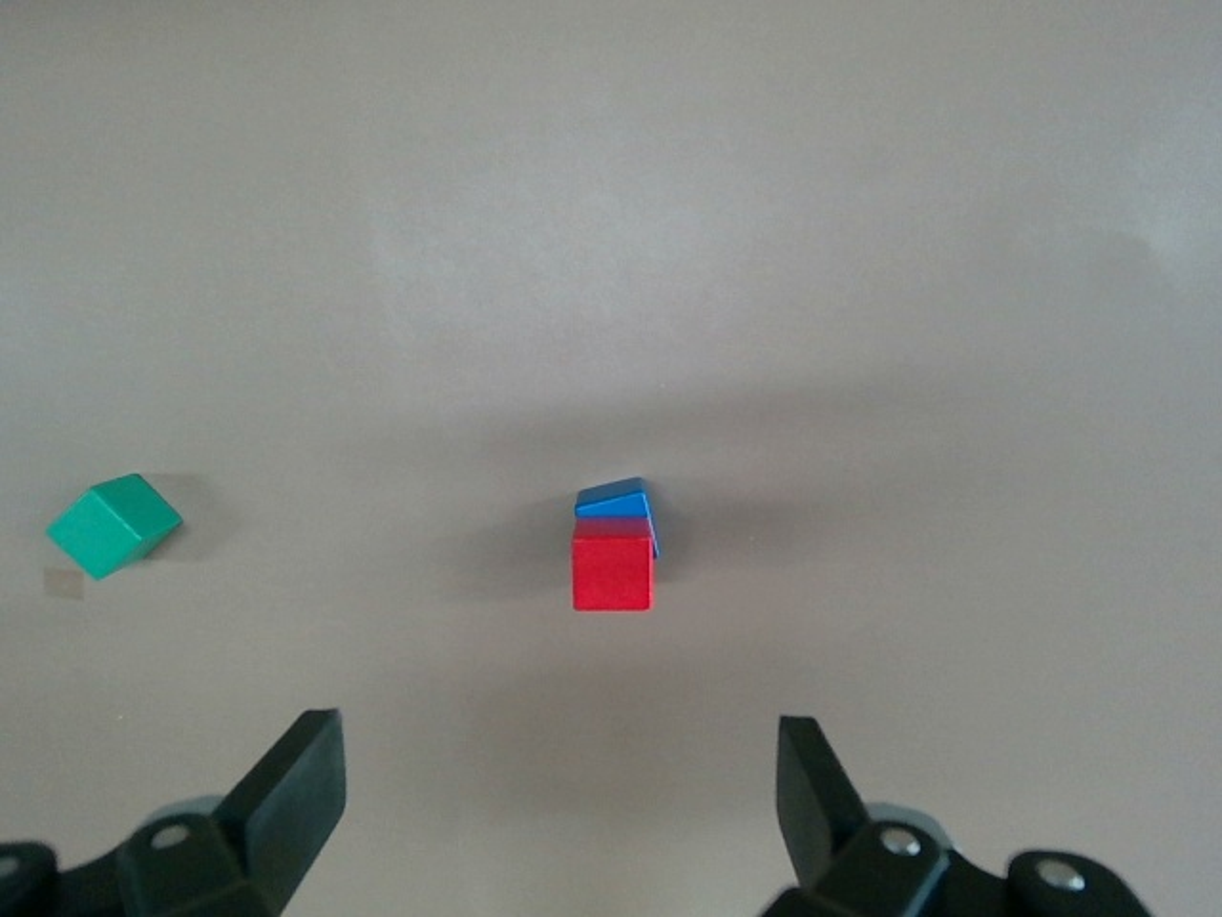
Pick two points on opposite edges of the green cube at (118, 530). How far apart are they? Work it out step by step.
Actual size ≈ 5.5 cm
Opposite edges: (84, 494), (141, 555)
Apparent size = sqrt((141 - 84)^2 + (555 - 494)^2) = 83 px
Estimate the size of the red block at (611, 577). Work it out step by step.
Actual size ≈ 5.8 cm
Opposite edges: (611, 518), (611, 610)
Apparent size = 610 - 518 = 92 px
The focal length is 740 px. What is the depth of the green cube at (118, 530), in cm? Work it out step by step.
Distance from the camera = focal length * actual size / apparent size = 740 * 5.5 / 83 = 49.0 cm
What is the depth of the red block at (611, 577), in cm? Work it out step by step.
Distance from the camera = focal length * actual size / apparent size = 740 * 5.8 / 92 = 46.7 cm
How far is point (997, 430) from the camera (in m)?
0.541
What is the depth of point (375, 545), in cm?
55.8
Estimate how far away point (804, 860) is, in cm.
12.7
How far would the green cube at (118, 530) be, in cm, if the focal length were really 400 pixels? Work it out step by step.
Distance from the camera = focal length * actual size / apparent size = 400 * 5.5 / 83 = 26.5 cm
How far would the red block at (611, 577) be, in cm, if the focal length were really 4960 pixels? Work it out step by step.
Distance from the camera = focal length * actual size / apparent size = 4960 * 5.8 / 92 = 312.7 cm
